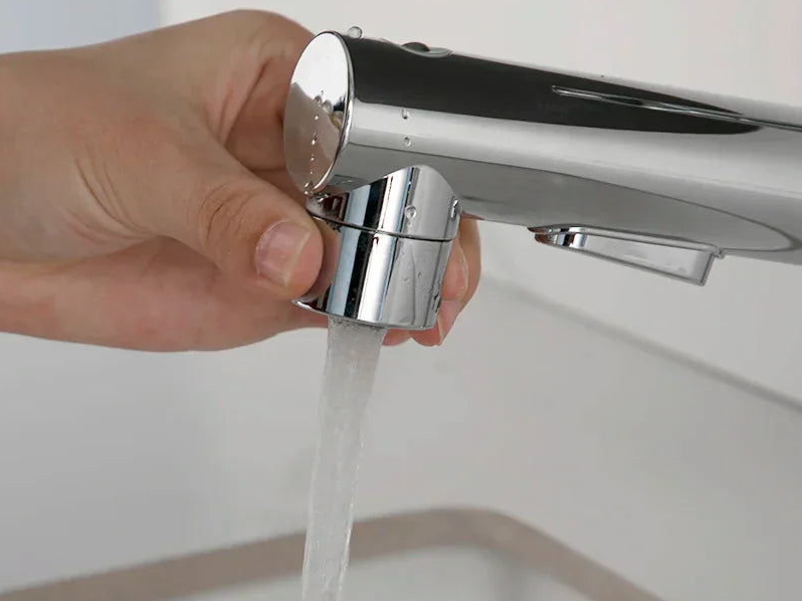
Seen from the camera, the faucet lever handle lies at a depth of 35.2cm.
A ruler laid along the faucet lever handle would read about 3.2cm.
